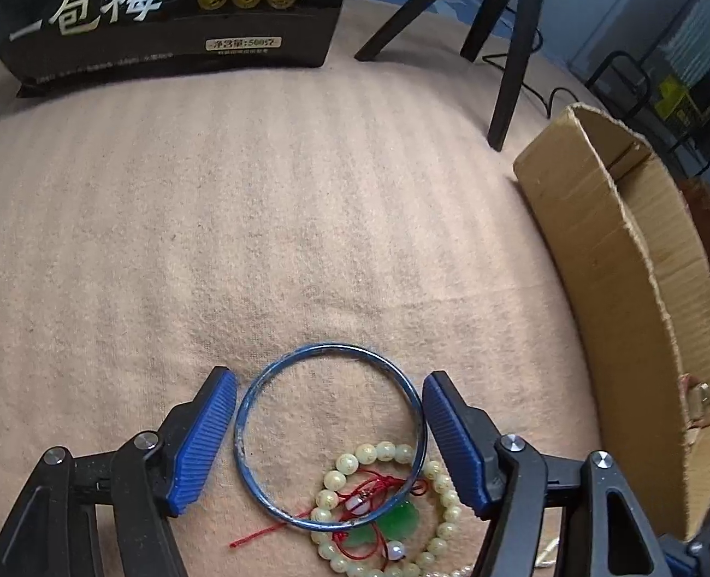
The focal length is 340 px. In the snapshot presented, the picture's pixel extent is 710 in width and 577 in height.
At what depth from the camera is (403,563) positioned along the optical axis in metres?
0.10

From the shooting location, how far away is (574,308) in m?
0.16

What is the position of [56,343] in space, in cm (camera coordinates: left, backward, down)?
(11.8, -9.3, 2.3)

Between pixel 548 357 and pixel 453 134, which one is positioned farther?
pixel 453 134

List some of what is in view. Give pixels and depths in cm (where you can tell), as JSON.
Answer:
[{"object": "beige blanket", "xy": [270, 217], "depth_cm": 13.9}, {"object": "blue bangle", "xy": [331, 435]}]

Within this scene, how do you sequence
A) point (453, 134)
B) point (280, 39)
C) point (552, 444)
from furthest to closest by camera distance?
1. point (453, 134)
2. point (280, 39)
3. point (552, 444)

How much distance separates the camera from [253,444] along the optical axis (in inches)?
4.14

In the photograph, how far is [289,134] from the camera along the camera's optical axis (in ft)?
0.52

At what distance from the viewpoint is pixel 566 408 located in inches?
5.63

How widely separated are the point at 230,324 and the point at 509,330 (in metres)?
0.12

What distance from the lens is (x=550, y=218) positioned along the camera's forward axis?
16.8 centimetres

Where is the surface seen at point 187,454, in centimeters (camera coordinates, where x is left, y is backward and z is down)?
(4.0, -6.8, 4.1)

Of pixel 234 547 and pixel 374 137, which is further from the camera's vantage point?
pixel 374 137

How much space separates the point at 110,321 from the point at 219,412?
59mm

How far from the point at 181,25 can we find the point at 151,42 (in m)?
0.02

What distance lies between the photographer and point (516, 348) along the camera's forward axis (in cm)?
14.7

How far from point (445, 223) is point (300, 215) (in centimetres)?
7.2

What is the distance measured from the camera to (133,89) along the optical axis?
0.15 m
